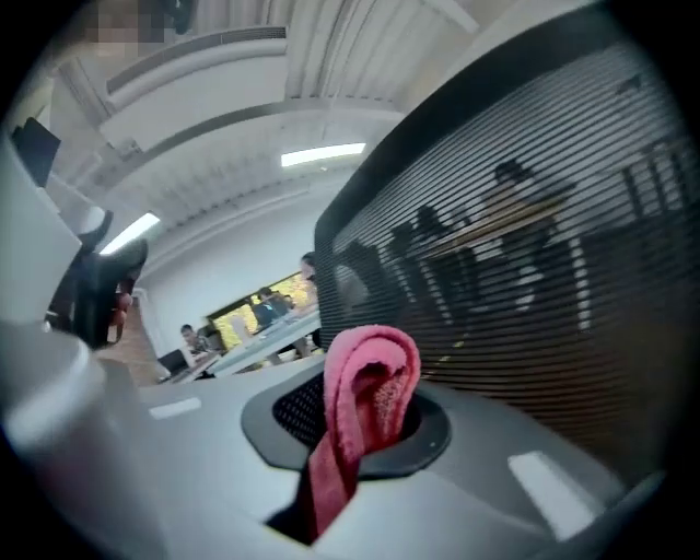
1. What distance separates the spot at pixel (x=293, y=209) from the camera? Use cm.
302.9
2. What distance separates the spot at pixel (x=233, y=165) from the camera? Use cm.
177.1
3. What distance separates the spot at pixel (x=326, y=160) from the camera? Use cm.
270.3
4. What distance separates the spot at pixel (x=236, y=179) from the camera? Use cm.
204.9
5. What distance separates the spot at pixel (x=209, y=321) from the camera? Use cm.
241.8
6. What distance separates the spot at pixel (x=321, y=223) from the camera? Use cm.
23.9
